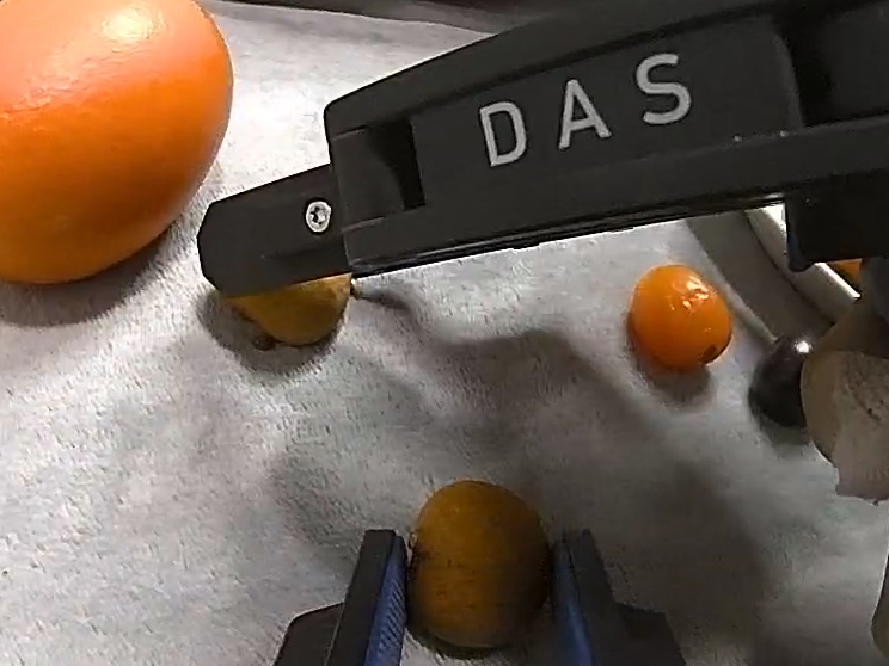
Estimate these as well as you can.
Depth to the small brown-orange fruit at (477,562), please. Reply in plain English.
The z-distance from the camera to the small brown-orange fruit at (477,562) is 0.114m.

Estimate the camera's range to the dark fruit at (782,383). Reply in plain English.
From where the picture was taken, the dark fruit at (782,383) is about 0.177m away.

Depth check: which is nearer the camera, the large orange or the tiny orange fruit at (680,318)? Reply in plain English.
Between the large orange and the tiny orange fruit at (680,318), the lens is nearest to the large orange.

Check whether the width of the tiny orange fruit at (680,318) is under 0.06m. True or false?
true

